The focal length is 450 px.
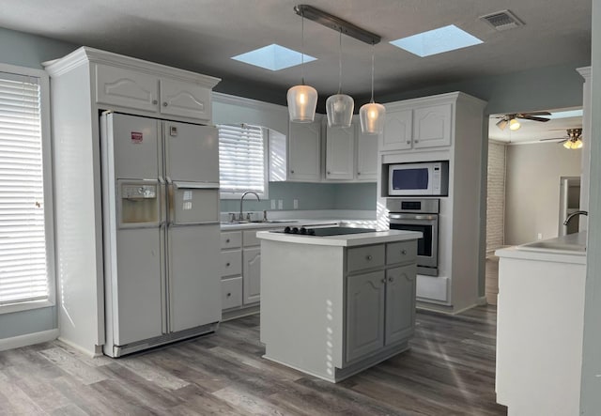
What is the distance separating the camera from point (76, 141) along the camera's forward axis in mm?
3311

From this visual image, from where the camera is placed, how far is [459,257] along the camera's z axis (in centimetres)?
456

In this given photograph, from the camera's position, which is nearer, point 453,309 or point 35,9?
point 35,9

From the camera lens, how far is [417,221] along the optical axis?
183 inches

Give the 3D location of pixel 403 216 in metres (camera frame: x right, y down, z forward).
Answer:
(1.09, 0.09, 4.79)

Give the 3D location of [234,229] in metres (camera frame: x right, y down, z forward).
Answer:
(-0.62, 0.20, 4.25)

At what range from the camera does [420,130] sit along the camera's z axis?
4.64 m

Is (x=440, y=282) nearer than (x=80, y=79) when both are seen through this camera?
No

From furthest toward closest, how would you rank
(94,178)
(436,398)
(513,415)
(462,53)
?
(462,53)
(94,178)
(436,398)
(513,415)

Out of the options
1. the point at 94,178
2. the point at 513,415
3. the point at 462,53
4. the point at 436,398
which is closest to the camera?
the point at 513,415

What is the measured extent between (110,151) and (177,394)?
66.1 inches

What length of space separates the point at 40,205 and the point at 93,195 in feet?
2.16

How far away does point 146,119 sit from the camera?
10.8ft

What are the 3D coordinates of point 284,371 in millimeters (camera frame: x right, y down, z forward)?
(-109, 1084, 2984)

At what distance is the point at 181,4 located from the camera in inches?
116

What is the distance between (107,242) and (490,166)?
27.3 feet

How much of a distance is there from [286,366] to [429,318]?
1839 mm

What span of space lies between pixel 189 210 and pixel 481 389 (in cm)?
240

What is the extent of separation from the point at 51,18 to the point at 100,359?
2.43 m

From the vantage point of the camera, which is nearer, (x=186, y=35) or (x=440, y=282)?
(x=186, y=35)

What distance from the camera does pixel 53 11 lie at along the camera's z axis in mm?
3039

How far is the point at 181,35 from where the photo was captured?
3527mm

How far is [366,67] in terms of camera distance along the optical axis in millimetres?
4414
